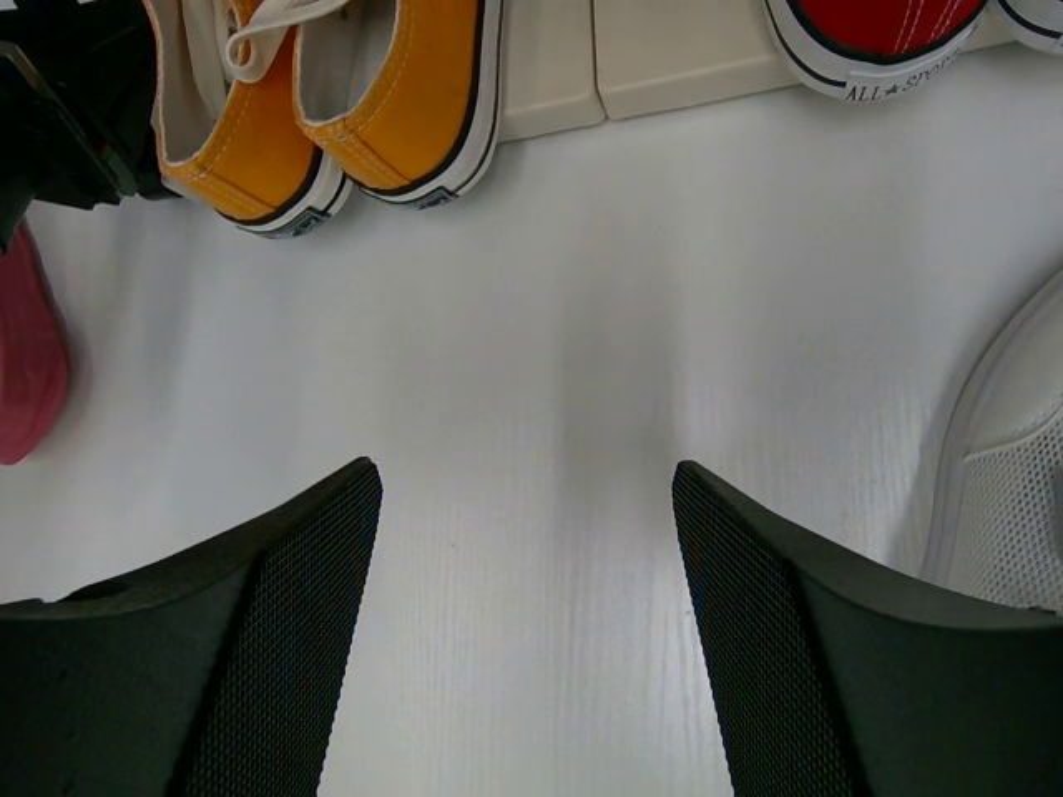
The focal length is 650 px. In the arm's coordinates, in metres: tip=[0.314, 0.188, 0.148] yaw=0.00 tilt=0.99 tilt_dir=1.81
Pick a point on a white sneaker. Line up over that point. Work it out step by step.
White sneaker: pixel (1005, 474)
Spot straight below the gripper: (634, 462)
Offset right in the picture: about 0.124 m
Offset up in the picture: about -0.001 m
Picture right, in the arm's axes = (cos(yaw), sin(yaw)) = (cos(0.00), sin(0.00)) = (1.000, 0.000)
Picture up, in the arm's axes = (-sin(yaw), cos(yaw)) = (0.000, 1.000)
Move = offset right * picture right + offset up * picture up = 0.124 * (1.000, 0.000) + (-0.001) * (0.000, 1.000) = (0.124, -0.001) m
Goal = tip + move = (0.314, 0.188) + (0.124, -0.001) = (0.438, 0.187) m
Distance to move = sqrt(0.124^2 + (-0.001)^2) = 0.124 m
Lined up to begin with (within 0.02 m)? 0.124 >= 0.02, so no
